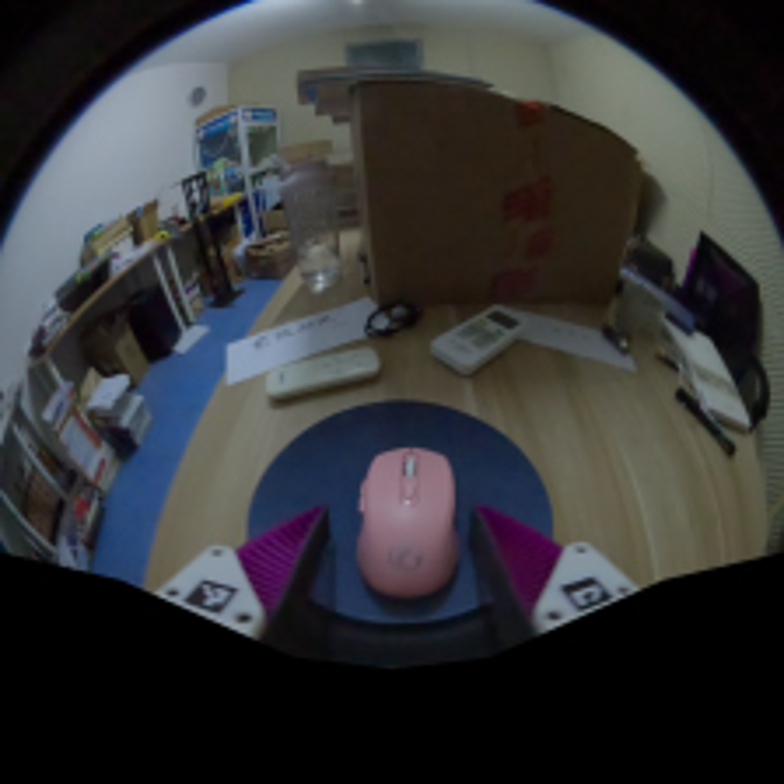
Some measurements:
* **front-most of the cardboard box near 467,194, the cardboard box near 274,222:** cardboard box near 467,194
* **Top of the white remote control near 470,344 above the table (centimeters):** 1.9
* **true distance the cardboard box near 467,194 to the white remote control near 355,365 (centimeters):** 24.1
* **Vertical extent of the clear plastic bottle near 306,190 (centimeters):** 19.6
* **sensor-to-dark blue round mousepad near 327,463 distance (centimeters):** 24.1
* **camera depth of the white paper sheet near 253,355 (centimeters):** 36.2
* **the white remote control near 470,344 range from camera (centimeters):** 31.8
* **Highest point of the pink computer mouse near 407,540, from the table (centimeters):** 4.8
